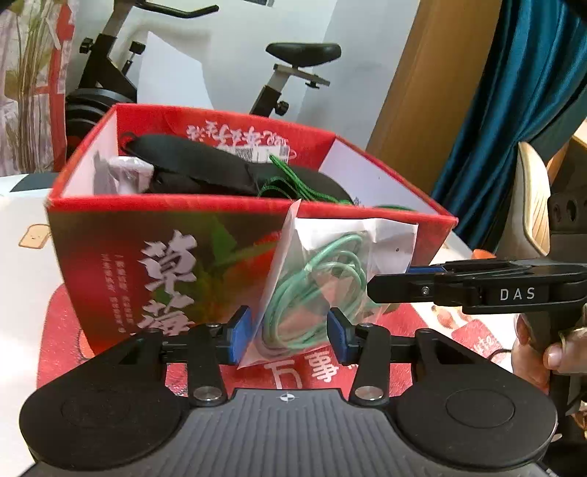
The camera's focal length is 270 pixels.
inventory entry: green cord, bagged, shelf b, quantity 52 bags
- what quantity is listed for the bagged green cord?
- the entry lists 52 bags.
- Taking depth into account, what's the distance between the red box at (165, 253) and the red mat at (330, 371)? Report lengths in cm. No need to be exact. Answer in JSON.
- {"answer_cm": 16}
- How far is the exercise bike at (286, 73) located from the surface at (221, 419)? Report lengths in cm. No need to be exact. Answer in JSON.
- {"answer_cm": 95}
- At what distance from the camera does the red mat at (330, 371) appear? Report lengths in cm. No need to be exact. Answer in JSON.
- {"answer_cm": 21}
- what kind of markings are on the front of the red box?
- white asian-style characters
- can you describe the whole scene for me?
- a black two-fingered gripper is reaching toward a clear plastic bag with a coiled pale green cord inside, in front of an open red box holding dark items. the box has white asian-style characters on it and stands on a table with a red mat. behind it there's an exercise bike, a teal curtain, and a hand at the right holding another black device.
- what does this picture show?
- a black gripper at a clear bag of coiled green cord, in front of an open red box on a table.
